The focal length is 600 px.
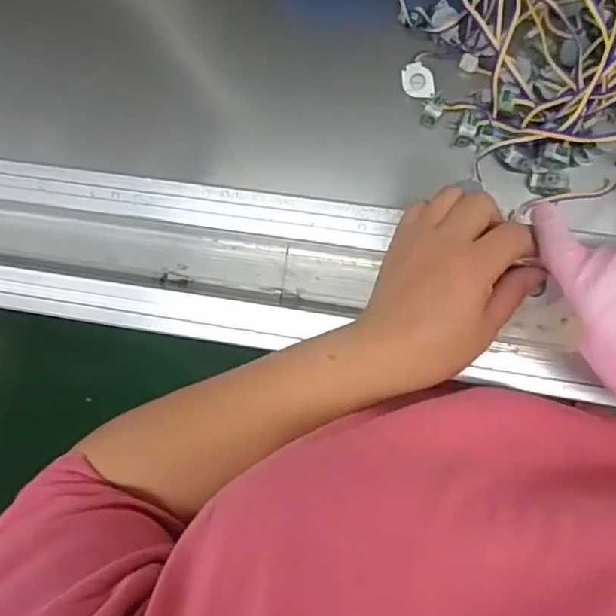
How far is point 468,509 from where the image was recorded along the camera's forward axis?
9.61 inches

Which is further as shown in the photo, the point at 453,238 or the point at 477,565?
the point at 453,238

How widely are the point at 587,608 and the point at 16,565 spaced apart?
0.697ft

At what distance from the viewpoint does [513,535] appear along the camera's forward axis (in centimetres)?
23.3

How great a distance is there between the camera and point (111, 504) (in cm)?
29.6

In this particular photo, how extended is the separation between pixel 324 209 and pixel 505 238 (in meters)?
0.12

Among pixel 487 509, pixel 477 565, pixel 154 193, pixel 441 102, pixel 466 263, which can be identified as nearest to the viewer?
pixel 477 565

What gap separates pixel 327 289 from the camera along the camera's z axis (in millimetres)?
507

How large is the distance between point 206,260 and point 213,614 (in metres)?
0.34

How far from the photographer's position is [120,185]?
402 millimetres

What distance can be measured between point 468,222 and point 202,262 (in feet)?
0.86

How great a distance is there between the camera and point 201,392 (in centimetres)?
35.7

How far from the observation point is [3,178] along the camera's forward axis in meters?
0.41

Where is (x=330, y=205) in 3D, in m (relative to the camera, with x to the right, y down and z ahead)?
(0.015, -0.068, 0.382)

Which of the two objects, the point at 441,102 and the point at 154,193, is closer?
the point at 154,193

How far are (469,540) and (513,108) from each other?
33.0 centimetres

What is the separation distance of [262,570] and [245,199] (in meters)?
0.24

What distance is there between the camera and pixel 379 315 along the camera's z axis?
33.8cm

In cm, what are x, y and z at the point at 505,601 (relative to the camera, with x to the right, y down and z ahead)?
(6.7, 9.8, 21.1)

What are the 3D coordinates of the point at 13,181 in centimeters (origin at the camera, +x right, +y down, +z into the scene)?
(-20.5, -8.9, 41.4)

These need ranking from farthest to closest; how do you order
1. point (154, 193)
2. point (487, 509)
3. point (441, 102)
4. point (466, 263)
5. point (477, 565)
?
point (441, 102) → point (154, 193) → point (466, 263) → point (487, 509) → point (477, 565)

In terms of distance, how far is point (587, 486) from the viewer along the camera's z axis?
27.4cm

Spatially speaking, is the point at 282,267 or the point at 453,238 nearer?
the point at 453,238
